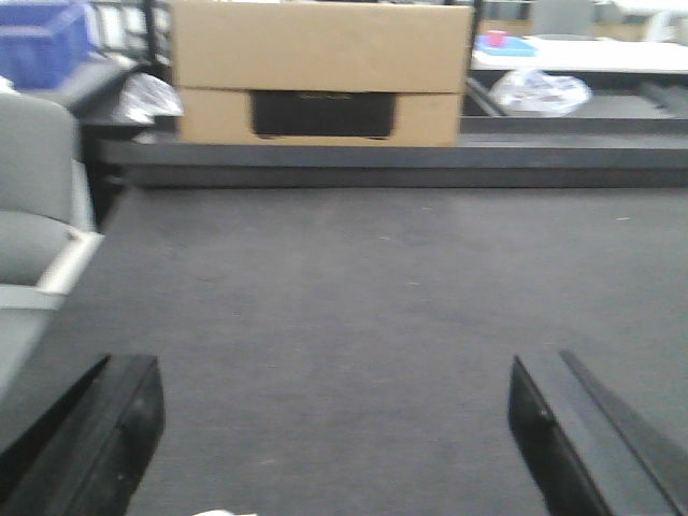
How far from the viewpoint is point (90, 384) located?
98 millimetres

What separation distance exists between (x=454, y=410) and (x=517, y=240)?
1.185ft

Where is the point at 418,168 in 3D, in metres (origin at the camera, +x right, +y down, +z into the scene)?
(0.148, -0.113, 0.905)

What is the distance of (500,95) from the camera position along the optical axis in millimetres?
1651

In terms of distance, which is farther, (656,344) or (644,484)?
(656,344)

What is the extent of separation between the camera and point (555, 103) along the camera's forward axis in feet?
5.406

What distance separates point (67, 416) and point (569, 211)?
0.904 metres

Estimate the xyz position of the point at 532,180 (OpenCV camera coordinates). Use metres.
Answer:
(0.353, -0.096, 0.940)

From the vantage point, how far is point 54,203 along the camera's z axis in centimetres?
105.5

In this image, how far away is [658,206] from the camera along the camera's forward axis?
0.902 meters

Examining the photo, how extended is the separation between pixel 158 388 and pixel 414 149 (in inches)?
32.09

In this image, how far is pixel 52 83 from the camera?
131.1cm

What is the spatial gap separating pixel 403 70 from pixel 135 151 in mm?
442

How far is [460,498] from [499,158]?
0.617 meters

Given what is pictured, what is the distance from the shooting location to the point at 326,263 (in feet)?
2.334

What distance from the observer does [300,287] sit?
66.3 centimetres

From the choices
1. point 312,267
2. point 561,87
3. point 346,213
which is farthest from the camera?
point 561,87

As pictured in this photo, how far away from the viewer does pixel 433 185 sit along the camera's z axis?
3.044 ft

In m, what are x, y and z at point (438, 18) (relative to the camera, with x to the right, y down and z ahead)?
(0.164, -0.333, 0.826)

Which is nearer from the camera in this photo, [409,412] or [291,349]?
[409,412]

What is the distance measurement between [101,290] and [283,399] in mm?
285

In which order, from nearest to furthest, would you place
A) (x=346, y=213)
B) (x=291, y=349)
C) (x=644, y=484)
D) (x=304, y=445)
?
(x=644, y=484)
(x=304, y=445)
(x=291, y=349)
(x=346, y=213)

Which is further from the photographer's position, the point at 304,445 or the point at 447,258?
the point at 447,258
